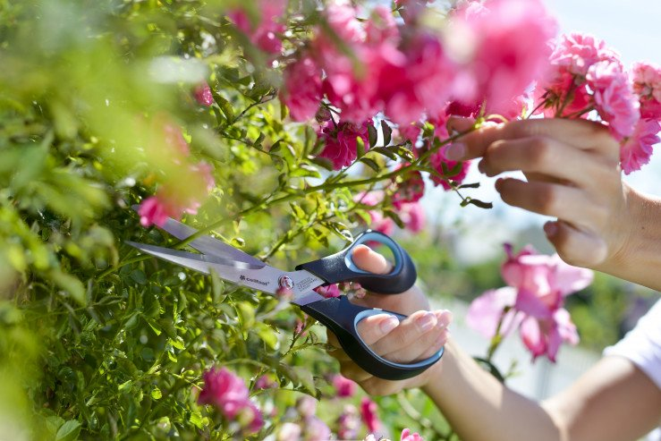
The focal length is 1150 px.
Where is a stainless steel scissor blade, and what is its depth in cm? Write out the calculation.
Position in the image: (242, 272)
Edges: (128, 243), (323, 297)
Size in pixels = sqrt((323 - 128)^2 + (297 - 243)^2) = 202 px
True size ≈ 11.6 cm
Depth = focal length * true size / size in pixels = 1150 * 11.6 / 202 = 66.0 cm
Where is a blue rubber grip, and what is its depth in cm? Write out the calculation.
Position in the image: (354, 343)
Edges: (313, 302), (419, 374)
Size in pixels = sqrt((419 - 313)^2 + (374 - 302)^2) = 128 px
True size ≈ 7.7 cm
Depth = focal length * true size / size in pixels = 1150 * 7.7 / 128 = 69.2 cm
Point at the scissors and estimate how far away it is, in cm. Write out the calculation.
Position in the image: (304, 288)
Edges: (127, 242), (441, 350)
Size in pixels = sqrt((441 - 127)^2 + (350 - 242)^2) = 332 px
True size ≈ 19.9 cm
Depth = focal length * true size / size in pixels = 1150 * 19.9 / 332 = 68.9 cm
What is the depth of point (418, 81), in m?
0.48
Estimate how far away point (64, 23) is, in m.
0.46
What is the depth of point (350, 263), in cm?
74.3
